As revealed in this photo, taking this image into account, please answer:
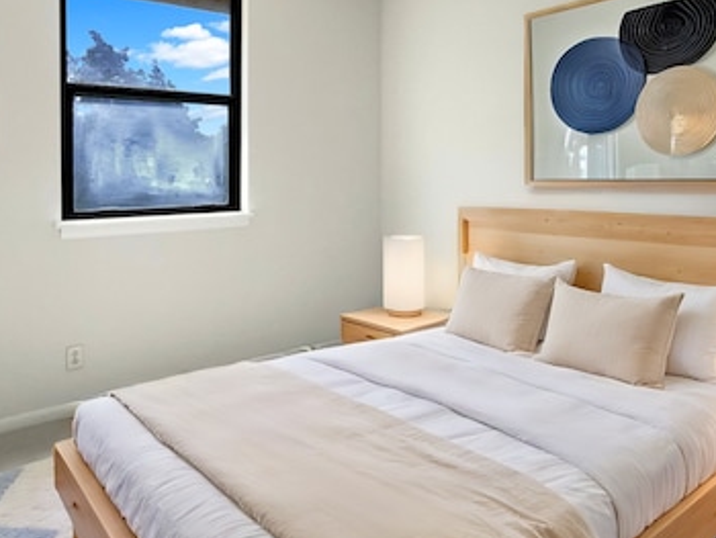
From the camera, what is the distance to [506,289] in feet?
9.39

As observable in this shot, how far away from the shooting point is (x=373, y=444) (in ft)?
5.98

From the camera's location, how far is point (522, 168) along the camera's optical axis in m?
3.32

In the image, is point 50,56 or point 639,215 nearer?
point 639,215

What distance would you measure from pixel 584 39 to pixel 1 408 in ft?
11.1

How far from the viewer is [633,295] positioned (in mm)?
2521

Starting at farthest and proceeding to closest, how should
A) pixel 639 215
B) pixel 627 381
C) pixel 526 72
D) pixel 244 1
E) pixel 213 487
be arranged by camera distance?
1. pixel 244 1
2. pixel 526 72
3. pixel 639 215
4. pixel 627 381
5. pixel 213 487

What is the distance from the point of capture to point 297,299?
13.7 ft

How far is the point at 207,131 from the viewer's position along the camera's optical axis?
389 centimetres

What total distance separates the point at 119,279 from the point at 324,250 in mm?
1265

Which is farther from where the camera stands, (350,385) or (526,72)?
(526,72)

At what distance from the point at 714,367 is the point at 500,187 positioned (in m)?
1.60

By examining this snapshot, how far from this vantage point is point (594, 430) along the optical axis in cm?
184

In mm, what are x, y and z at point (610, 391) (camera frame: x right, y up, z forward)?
(912, -438, 2155)

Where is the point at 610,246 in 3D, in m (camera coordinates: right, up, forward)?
(1.21, 0.11, 2.83)

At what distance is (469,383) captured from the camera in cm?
230

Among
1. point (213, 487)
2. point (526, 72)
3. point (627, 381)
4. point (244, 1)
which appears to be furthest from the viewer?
point (244, 1)

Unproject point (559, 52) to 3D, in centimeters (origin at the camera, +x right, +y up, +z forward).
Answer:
(103, 110, 301)

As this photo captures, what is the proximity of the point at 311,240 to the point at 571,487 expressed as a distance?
9.34 ft

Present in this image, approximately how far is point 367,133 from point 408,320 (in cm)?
144

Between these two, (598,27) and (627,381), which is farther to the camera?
(598,27)

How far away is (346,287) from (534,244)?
157 centimetres

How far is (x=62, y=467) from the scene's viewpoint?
7.48 ft
